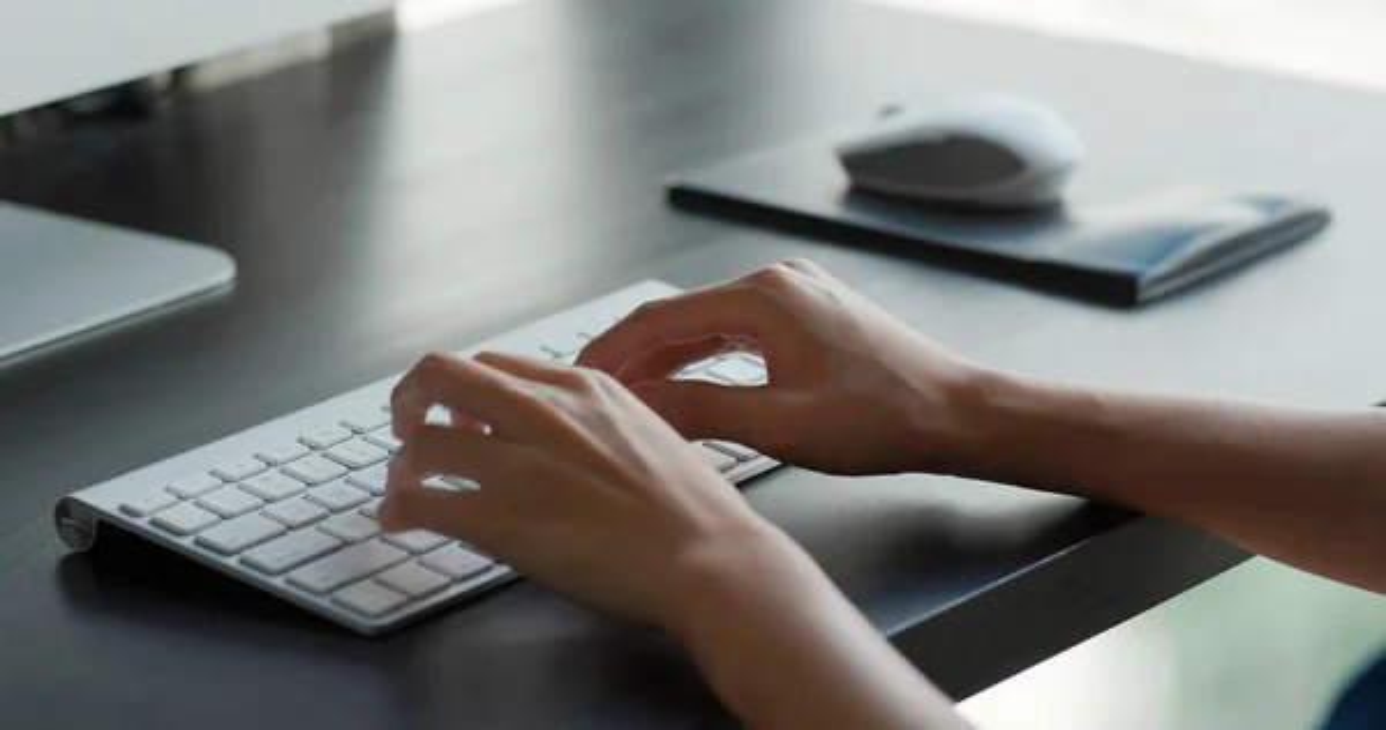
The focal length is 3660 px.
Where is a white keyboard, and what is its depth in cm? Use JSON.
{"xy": [340, 483], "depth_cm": 122.0}
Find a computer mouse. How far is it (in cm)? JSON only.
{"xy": [966, 153], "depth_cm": 149.2}
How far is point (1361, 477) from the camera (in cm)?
125.9
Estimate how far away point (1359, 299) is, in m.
1.403
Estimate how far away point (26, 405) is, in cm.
132.5
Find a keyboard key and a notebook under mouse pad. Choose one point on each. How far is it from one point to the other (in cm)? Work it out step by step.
Keyboard key: pixel (347, 567), depth ≈ 116.4 cm
Notebook under mouse pad: pixel (1012, 241), depth ≈ 146.0 cm
Gap across the image ≈ 26.3 cm
Depth gap = 146.0 − 116.4 = 29.6 cm
Total distance = √(gap across the image² + depth gap²) = √(26.3² + 29.6²) = 39.6 cm
